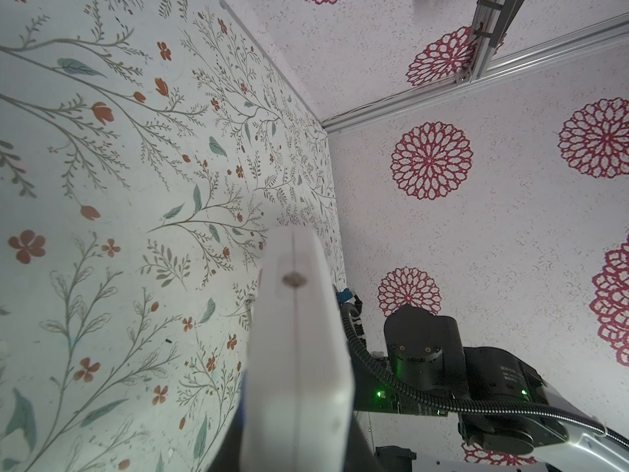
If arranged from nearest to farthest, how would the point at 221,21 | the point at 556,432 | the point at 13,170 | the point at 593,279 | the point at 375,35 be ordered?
1. the point at 13,170
2. the point at 556,432
3. the point at 221,21
4. the point at 375,35
5. the point at 593,279

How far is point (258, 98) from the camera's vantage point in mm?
429

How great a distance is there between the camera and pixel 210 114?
309 millimetres

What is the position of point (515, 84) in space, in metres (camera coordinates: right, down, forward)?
(0.514, -0.365, 0.718)

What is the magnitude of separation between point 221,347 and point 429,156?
2.437ft

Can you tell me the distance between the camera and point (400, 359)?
0.836 feet

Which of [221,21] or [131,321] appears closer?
[131,321]

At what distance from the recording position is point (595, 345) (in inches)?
26.07

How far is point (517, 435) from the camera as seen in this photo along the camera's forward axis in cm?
25.7

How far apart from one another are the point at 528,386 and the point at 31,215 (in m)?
0.44

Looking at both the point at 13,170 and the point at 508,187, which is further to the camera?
the point at 508,187

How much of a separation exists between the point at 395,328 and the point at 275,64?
0.55 m

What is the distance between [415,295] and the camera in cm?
79.6

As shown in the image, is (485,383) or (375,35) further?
(375,35)

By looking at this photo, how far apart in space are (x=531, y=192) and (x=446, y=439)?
65.4cm

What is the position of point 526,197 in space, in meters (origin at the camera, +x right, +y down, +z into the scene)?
(0.532, -0.092, 0.710)

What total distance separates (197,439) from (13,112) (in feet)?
0.87

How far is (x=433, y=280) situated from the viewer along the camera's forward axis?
78.0 centimetres

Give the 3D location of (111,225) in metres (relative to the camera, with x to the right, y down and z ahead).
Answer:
(-0.151, -0.007, 0.185)

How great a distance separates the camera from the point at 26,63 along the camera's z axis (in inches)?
5.88

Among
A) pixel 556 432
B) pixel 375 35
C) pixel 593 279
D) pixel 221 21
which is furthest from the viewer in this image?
pixel 593 279

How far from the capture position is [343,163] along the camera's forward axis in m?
0.88
